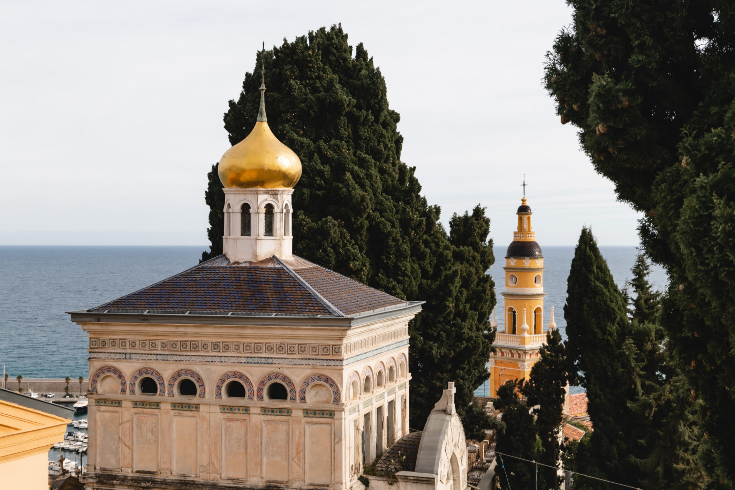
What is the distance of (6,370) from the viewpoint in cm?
7126

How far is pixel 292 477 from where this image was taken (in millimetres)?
15841

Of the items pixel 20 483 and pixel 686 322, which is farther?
pixel 686 322

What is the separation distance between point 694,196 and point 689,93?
3.52 metres

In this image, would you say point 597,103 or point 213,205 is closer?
point 597,103

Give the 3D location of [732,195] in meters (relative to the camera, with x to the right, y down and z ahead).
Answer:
(4.74, -0.64, 10.72)

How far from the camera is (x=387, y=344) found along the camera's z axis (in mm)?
18532

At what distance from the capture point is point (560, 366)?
26.7 meters

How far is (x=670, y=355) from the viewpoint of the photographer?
42.6ft

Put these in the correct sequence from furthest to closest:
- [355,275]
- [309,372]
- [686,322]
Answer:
[355,275]
[309,372]
[686,322]

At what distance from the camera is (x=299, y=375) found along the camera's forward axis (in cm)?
1587

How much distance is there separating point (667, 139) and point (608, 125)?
1350 mm

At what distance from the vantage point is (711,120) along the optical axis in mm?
12464

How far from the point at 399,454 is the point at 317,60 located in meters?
13.8

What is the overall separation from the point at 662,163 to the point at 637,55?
176cm

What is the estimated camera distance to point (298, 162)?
63.0 feet

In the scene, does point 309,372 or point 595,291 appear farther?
point 595,291

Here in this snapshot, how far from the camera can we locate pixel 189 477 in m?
16.3

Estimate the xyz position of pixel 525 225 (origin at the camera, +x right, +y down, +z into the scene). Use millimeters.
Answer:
(8167, -990, 42358)

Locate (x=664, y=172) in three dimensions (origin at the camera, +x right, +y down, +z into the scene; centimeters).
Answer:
(457, -112, 1266)

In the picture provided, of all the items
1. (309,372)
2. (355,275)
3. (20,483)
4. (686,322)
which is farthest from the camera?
(355,275)

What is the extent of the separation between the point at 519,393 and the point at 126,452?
1597cm

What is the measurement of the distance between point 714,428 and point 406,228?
1516 cm
